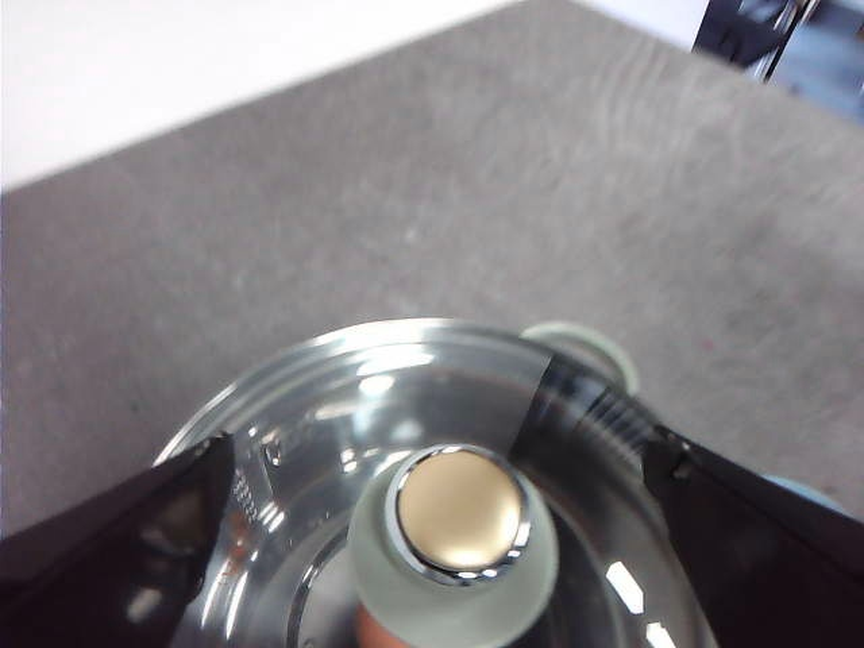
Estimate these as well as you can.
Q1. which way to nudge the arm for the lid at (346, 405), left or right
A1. I'm going with left.

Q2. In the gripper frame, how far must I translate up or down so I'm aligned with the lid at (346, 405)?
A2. Shift 2.7 in down.

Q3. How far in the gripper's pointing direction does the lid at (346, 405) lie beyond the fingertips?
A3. 5.8 in along the approach axis.

